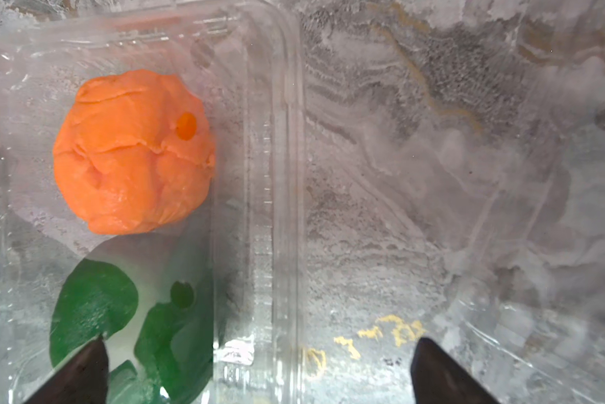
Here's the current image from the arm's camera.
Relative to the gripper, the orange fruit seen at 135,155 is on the left.
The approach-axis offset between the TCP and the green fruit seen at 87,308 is 30 mm.
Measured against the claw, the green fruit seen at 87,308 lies left.
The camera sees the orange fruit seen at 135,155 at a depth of 123 mm.
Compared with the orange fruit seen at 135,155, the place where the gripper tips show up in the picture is lower.
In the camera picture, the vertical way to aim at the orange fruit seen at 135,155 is up.
